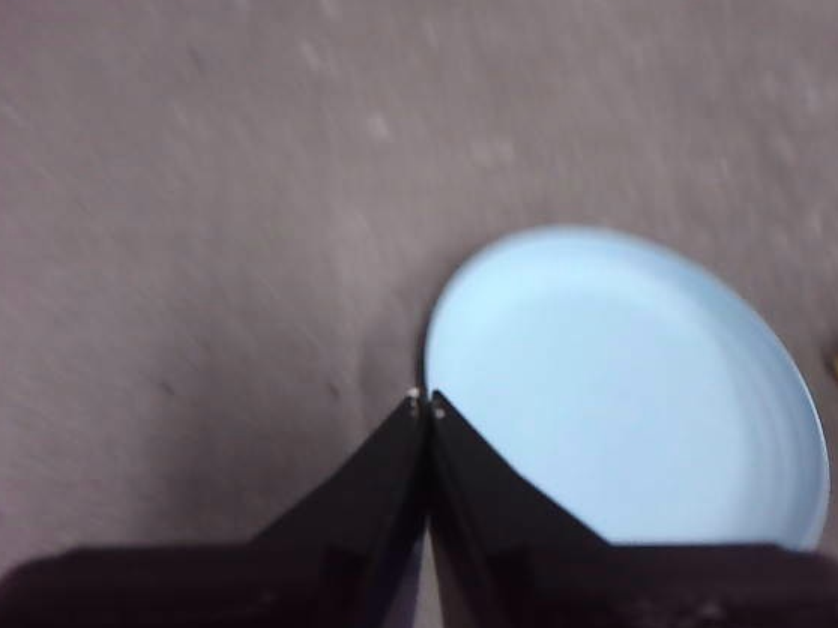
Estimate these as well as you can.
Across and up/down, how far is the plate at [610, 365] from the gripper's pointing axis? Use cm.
Right 9.6 cm / down 9.7 cm.
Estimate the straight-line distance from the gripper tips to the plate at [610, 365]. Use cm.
Roughly 24.5 cm.
